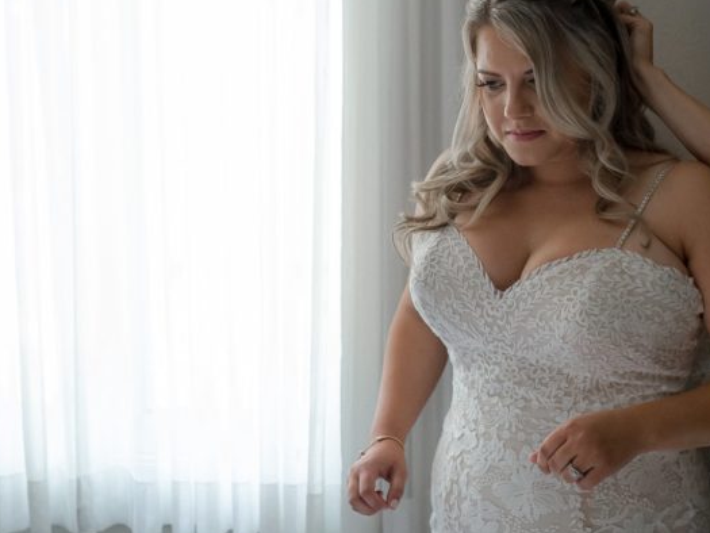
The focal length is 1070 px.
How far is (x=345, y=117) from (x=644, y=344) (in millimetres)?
919

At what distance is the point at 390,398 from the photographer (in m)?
1.84

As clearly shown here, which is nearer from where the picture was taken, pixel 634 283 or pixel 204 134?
pixel 634 283

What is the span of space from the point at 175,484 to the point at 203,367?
28cm

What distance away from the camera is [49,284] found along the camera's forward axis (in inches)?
95.6

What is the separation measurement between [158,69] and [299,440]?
890mm

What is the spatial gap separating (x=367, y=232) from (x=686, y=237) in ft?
2.80

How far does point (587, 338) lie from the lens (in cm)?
156

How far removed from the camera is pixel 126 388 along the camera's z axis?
2.44 m

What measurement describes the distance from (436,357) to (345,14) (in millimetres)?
788

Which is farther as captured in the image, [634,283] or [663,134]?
[663,134]

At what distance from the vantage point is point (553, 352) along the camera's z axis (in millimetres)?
1611

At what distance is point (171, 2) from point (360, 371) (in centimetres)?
91

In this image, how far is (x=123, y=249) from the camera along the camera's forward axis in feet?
7.88

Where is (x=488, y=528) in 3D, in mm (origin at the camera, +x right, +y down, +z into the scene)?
(205, 403, 1676)

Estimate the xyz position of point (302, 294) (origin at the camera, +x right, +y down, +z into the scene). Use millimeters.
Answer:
(-118, 61, 2385)

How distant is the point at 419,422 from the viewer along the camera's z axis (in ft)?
7.65

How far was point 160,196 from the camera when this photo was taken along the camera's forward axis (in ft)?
7.81

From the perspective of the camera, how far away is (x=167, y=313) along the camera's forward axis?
240 cm

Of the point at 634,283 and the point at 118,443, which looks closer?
the point at 634,283

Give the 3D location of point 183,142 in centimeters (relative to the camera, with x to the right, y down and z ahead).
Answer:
(-38, -28, 237)
